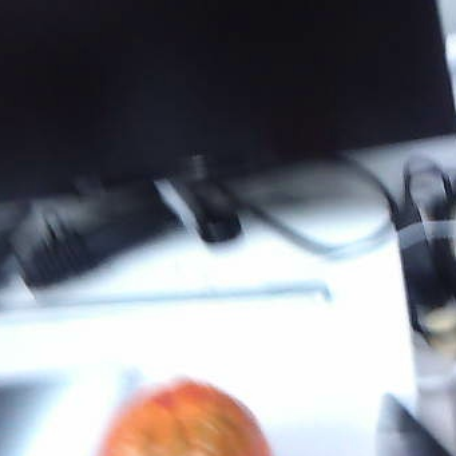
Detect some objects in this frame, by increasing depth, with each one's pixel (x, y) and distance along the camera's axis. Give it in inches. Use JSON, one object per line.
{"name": "black cable", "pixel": [314, 246], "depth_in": 18.6}
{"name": "black plastic stand", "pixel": [201, 206], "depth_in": 21.7}
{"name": "black cable", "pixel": [417, 165], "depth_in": 22.4}

